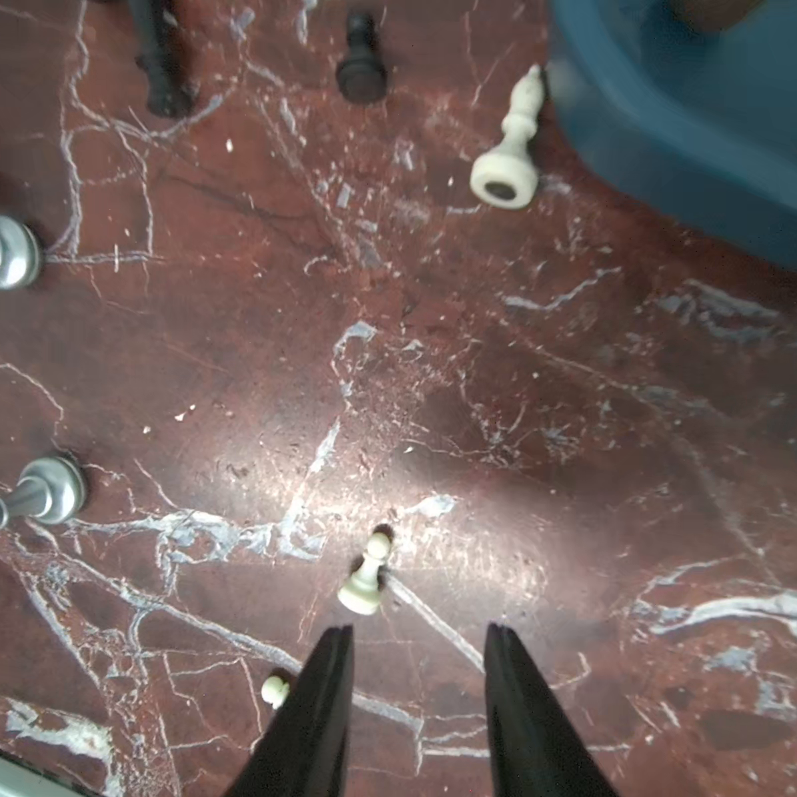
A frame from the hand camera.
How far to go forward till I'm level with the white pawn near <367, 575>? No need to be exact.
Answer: around 0.05 m
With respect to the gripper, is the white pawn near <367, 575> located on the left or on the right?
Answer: left
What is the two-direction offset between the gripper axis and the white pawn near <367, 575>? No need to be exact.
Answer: left: 0.02 m and down: 0.04 m
